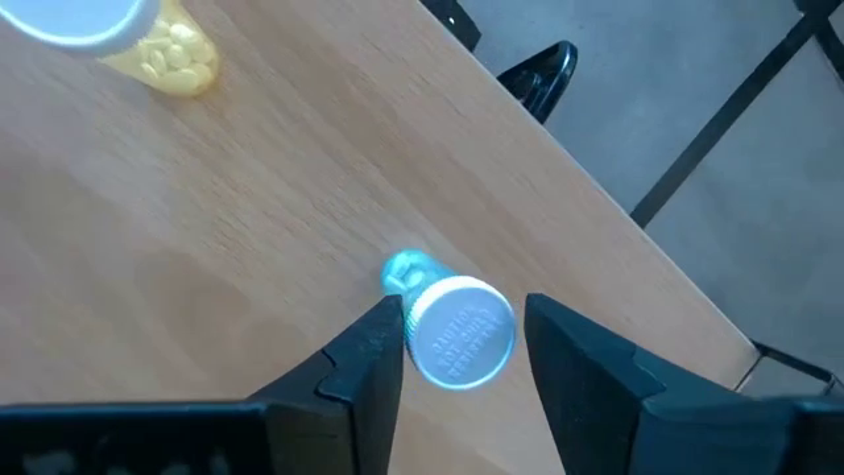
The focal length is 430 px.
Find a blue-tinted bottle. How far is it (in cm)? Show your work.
Location: (459, 334)
Edges: (418, 369), (464, 275)
Apparent size = √((464 - 418)² + (369 - 275)²) = 105 px
Physical size ≈ 2.3 cm
Depth = focal length × physical size / apparent size = 430 × 2.3 / 105 = 9.4 cm
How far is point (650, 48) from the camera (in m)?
1.223
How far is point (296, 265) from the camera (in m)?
0.155
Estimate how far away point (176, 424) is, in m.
0.035
